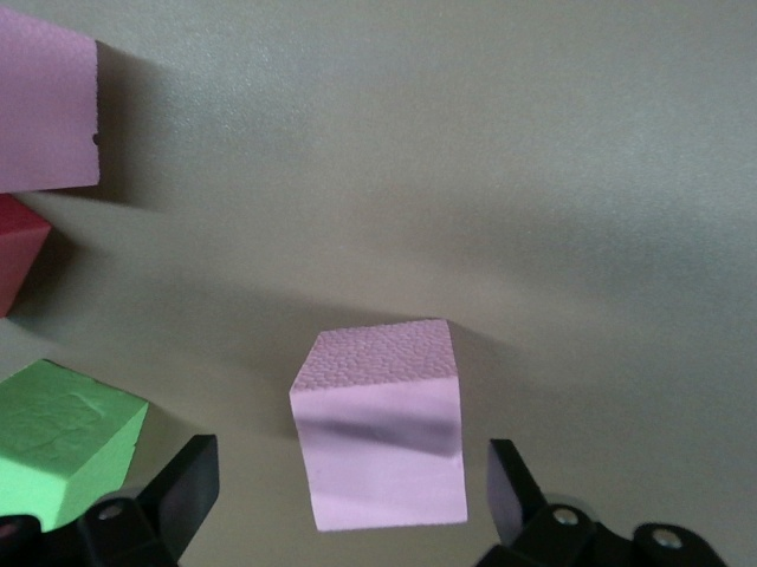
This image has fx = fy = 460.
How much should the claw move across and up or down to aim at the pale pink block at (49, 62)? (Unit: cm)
11.3 centimetres left and 14.5 centimetres up.
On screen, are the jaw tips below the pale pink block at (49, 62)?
Yes.
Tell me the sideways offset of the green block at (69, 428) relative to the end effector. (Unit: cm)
13.0 centimetres left.
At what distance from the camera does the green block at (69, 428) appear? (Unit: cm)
Approx. 20.4 centimetres.
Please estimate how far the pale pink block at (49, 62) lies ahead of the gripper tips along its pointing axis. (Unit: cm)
Approx. 1.6 centimetres.
